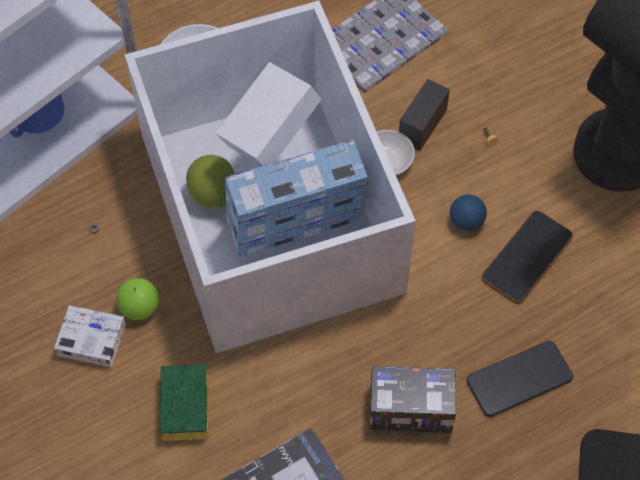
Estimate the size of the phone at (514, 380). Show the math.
True size ≈ 14.5 cm
Edges: (475, 398), (563, 358)
Size in the image = sqrt((563 - 475)^2 + (398 - 358)^2) = 97 px
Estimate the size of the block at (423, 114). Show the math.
True size ≈ 9.9 cm
Edges: (408, 138), (442, 86)
Size in the image = sqrt((442 - 408)^2 + (138 - 86)^2) = 62 px
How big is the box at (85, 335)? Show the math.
True size ≈ 8.7 cm
Edges: (61, 330), (119, 342)
Size in the image = sqrt((119 - 61)^2 + (342 - 330)^2) = 59 px
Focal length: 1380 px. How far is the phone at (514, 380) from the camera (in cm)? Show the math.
Depth = focal length * true size / size in the image = 1380 * 14.5 / 97 = 206.3 cm
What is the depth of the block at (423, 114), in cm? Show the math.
Depth = focal length * true size / size in the image = 1380 * 9.9 / 62 = 220.4 cm
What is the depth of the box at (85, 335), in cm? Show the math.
Depth = focal length * true size / size in the image = 1380 * 8.7 / 59 = 203.5 cm
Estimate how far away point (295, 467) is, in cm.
193.4
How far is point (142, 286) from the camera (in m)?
2.02
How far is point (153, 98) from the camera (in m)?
2.12
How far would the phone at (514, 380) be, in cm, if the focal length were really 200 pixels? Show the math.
Depth = focal length * true size / size in the image = 200 * 14.5 / 97 = 29.9 cm
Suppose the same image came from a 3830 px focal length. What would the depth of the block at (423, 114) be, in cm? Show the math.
Depth = focal length * true size / size in the image = 3830 * 9.9 / 62 = 611.6 cm
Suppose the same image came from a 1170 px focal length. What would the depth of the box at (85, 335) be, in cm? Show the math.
Depth = focal length * true size / size in the image = 1170 * 8.7 / 59 = 172.5 cm
